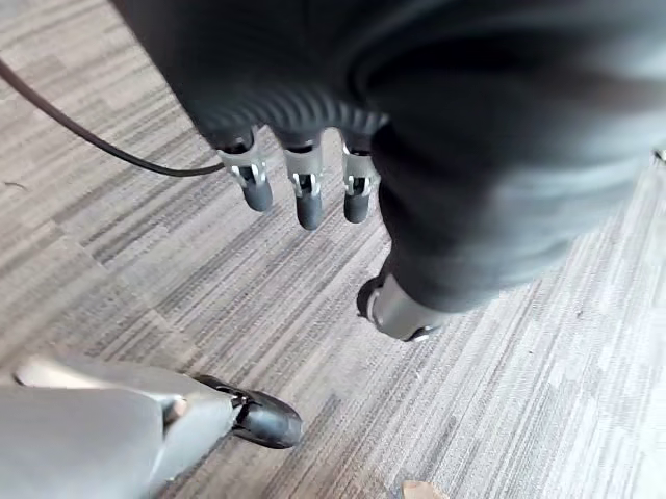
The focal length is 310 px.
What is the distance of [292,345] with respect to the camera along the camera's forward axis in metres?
0.538

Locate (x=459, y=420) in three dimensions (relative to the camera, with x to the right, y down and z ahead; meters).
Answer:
(0.228, 0.307, 0.607)

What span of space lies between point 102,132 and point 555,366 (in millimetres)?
1028

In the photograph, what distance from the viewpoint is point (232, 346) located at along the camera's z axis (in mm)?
508

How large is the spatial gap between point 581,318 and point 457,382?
432 millimetres

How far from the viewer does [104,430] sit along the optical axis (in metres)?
0.142

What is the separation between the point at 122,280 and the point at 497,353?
722mm

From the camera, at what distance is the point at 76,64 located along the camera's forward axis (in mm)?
542

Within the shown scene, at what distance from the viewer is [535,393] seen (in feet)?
2.260

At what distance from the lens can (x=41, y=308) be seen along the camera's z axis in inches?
17.23

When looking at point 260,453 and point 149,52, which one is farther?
point 260,453

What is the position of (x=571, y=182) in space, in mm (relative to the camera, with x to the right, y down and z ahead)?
(38, -13, 51)

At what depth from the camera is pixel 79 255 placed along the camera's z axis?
0.470m

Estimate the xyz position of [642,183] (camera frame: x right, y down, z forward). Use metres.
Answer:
(1.058, -0.273, 1.092)

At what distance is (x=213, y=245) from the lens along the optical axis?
54.0cm

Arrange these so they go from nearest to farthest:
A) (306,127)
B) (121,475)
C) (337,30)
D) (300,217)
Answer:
(337,30)
(306,127)
(121,475)
(300,217)

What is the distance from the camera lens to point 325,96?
0.218 feet

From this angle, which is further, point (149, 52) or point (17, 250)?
point (17, 250)

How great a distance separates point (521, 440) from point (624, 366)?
423 mm

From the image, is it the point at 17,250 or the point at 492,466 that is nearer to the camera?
the point at 17,250

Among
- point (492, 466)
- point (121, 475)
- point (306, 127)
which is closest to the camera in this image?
point (306, 127)

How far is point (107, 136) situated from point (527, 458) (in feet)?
3.252

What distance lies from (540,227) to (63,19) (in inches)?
33.58
